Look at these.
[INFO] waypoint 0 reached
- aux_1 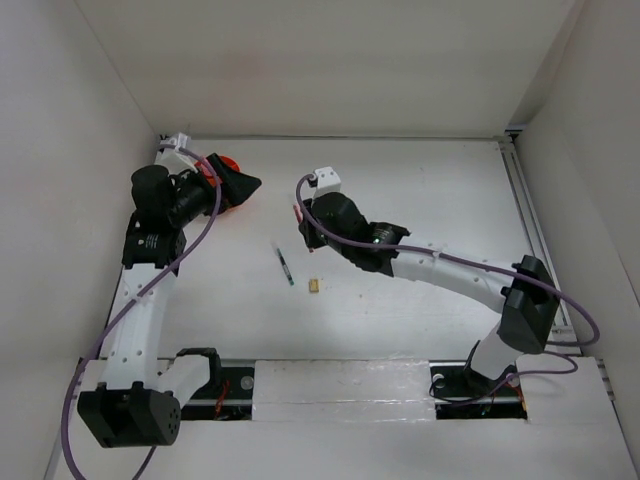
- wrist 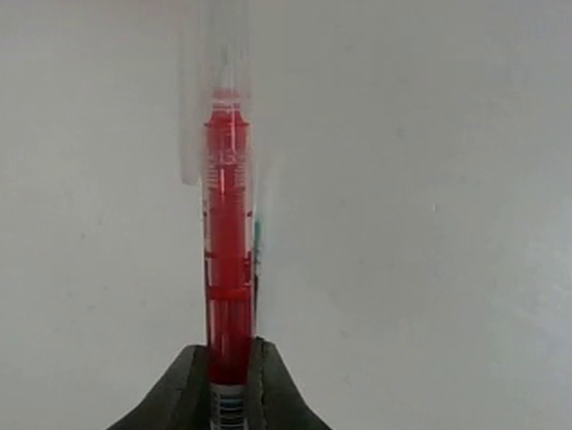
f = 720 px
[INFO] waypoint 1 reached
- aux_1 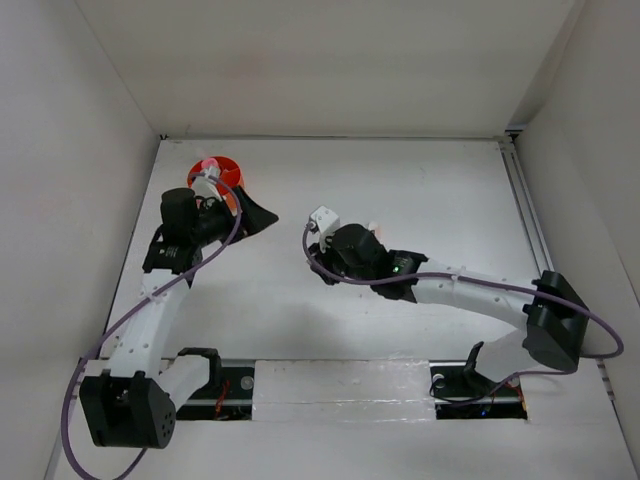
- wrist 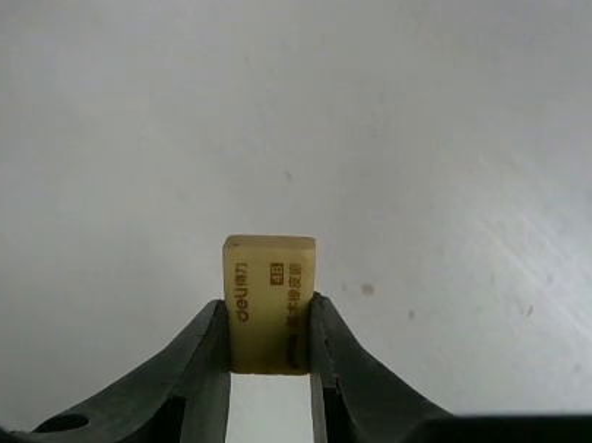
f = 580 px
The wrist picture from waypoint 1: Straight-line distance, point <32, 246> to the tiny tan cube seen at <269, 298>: 0.21 m.
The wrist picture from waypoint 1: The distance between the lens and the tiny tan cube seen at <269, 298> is 0.14 m.
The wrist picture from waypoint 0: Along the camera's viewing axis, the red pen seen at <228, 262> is 0.14 m out.
